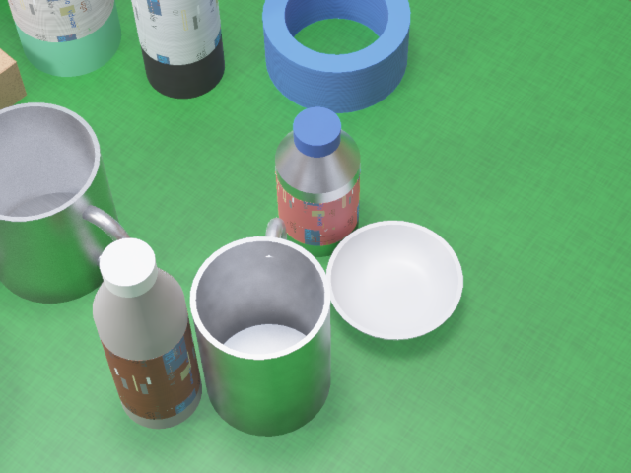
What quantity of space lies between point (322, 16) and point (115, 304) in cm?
37.2

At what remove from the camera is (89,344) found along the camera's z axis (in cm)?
88.3

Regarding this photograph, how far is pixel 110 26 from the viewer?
3.244 feet

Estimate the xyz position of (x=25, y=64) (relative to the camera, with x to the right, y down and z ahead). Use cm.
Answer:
(-22.0, -13.0, 100.8)

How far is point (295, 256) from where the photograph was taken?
79.8 centimetres

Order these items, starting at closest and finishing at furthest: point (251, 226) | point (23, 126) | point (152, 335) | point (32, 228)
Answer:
point (152, 335)
point (32, 228)
point (23, 126)
point (251, 226)

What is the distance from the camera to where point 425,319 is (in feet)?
2.89

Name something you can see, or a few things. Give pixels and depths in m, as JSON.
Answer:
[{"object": "mug", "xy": [41, 183], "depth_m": 0.929}, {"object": "bottle", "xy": [146, 336], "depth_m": 0.749}]

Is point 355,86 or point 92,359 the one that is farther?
point 355,86

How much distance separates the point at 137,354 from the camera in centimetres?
76.0

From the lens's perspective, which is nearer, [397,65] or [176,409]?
[176,409]

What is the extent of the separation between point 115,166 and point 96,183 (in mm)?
127

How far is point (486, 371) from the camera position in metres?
0.87

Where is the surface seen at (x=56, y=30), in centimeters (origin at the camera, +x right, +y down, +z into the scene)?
(-18.6, -14.8, 95.6)

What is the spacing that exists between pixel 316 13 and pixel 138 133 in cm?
16.8

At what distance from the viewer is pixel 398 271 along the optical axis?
904 millimetres

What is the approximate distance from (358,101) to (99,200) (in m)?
0.22

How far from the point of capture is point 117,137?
971 mm
